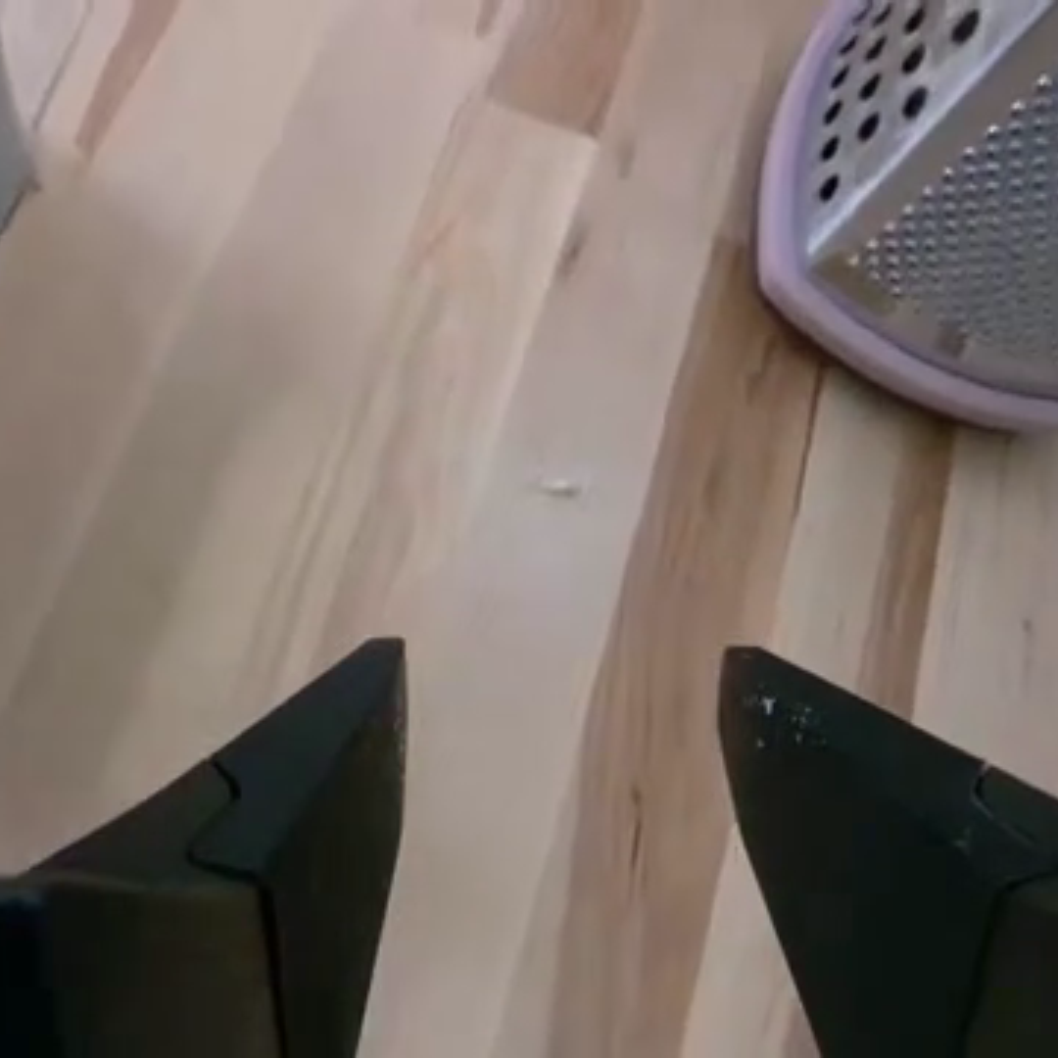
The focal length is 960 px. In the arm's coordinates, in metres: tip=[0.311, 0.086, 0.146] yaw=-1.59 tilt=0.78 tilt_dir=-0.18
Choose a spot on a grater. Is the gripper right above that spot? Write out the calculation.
Grater: pixel (1047, 160)
Spot straight below the gripper: (434, 847)
Gap right in the picture ~ 0.136 m
Gap up in the picture ~ 0.150 m
Picture right, in the arm's axes = (cos(yaw), sin(yaw)) = (cos(-1.59), sin(-1.59)) = (-0.019, -1.000)
Picture up, in the arm's axes = (-sin(yaw), cos(yaw)) = (1.000, -0.019)
Move = gap right * picture right + gap up * picture up = 0.136 * (-0.019, -1.000) + 0.150 * (1.000, -0.019) = (0.147, -0.139) m
Target = tip + move = (0.311, 0.086) + (0.147, -0.139) = (0.458, -0.053) m
Distance to move = sqrt(0.147**2 + (-0.139)**2) = 0.202 m
Lined up (within 0.02 m)? 0.202 >= 0.02, so no
